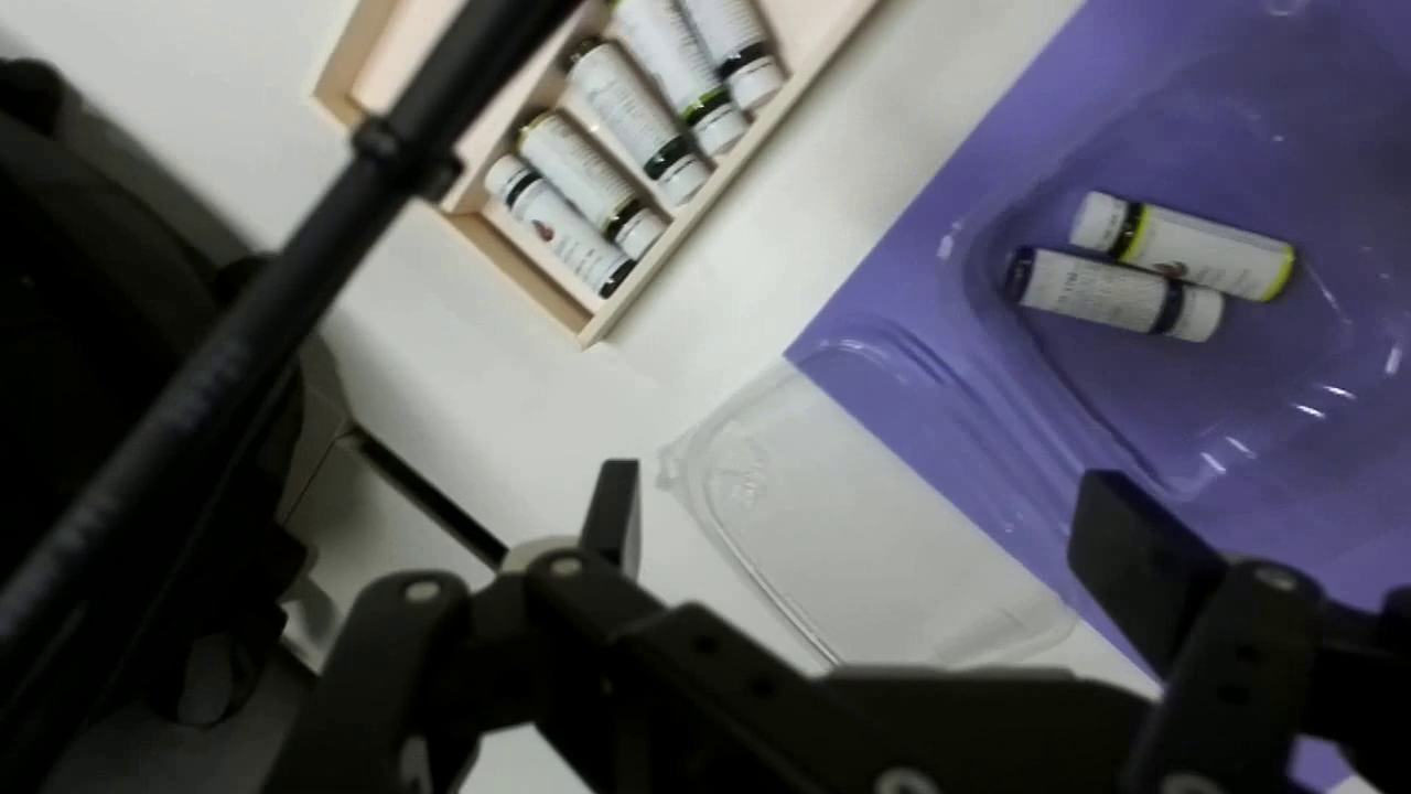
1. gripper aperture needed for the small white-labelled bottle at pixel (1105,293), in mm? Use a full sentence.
The small white-labelled bottle at pixel (1105,293) is approximately 23mm in width.
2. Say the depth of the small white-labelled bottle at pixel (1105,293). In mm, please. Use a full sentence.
The estimated depth of the small white-labelled bottle at pixel (1105,293) from the camera is 320mm.
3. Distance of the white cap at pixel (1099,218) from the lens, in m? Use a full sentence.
From where the picture was taken, the white cap at pixel (1099,218) is about 0.317m away.
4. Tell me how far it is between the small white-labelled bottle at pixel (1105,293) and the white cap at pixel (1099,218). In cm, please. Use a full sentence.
The real-world distance between the small white-labelled bottle at pixel (1105,293) and the white cap at pixel (1099,218) is approximately 2.9cm.
